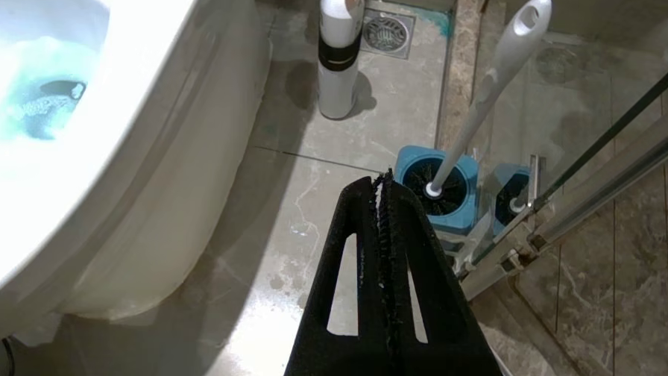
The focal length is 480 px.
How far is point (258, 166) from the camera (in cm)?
76.7
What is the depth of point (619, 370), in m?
0.649
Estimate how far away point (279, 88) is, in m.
0.822
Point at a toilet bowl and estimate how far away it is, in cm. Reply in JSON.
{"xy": [60, 65], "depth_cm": 53.6}
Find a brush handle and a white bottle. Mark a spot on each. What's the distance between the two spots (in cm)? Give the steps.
Brush handle: pixel (520, 40), depth: about 34.2 cm
White bottle: pixel (341, 1), depth: about 59.5 cm
Difference across the image: about 18.4 cm
Depth difference = 59.5 - 34.2 = 25.3 cm
Straight-line distance = sqrt(difference across the image^2 + depth difference^2) = sqrt(18.4^2 + 25.3^2) = 31.3 cm
